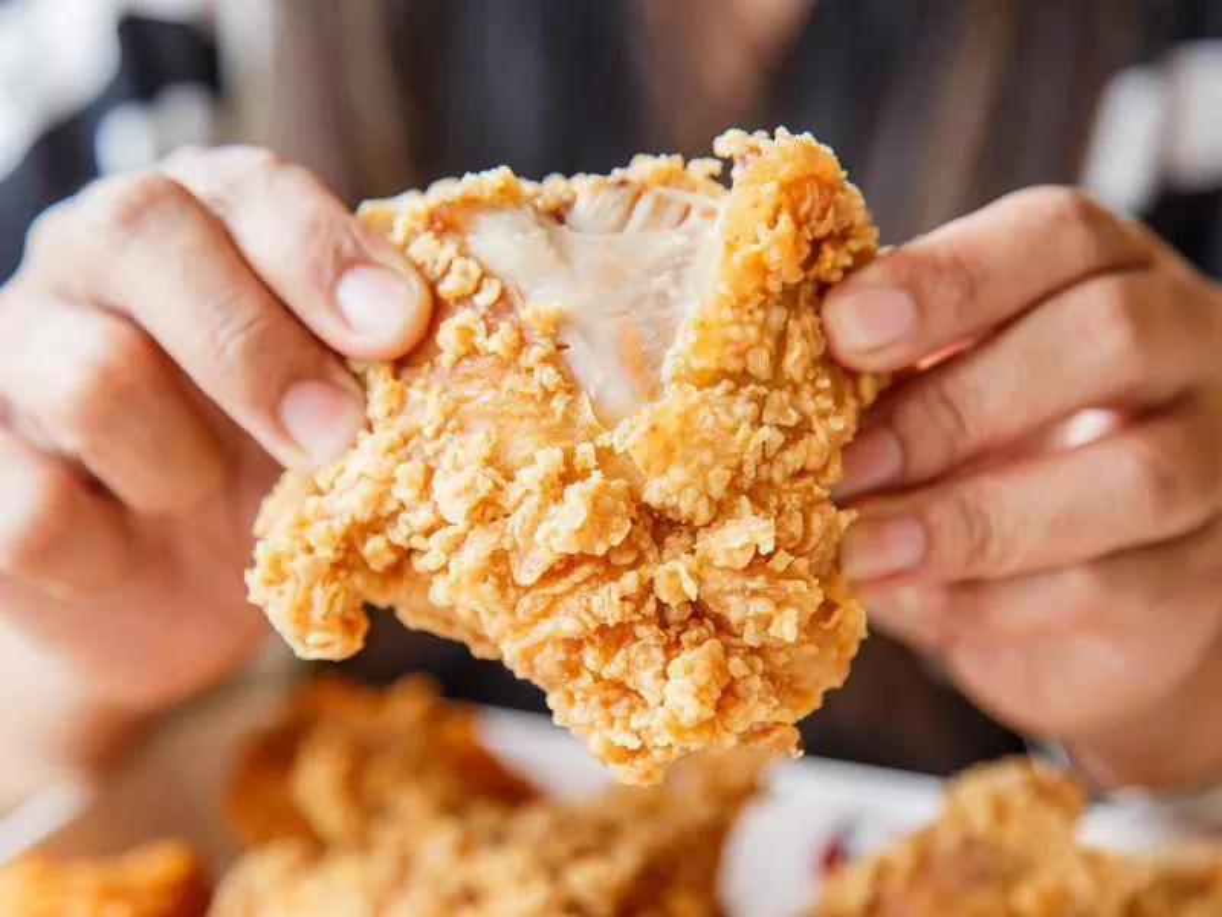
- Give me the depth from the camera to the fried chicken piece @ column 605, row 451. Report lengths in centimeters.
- 30.2cm
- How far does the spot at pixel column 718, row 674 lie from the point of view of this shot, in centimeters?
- 29.2cm
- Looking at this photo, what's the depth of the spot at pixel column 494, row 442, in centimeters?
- 30.3cm
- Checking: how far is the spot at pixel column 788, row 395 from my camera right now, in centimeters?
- 30.9cm
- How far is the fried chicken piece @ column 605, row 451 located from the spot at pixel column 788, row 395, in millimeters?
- 31mm
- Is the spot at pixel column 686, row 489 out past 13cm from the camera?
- Yes
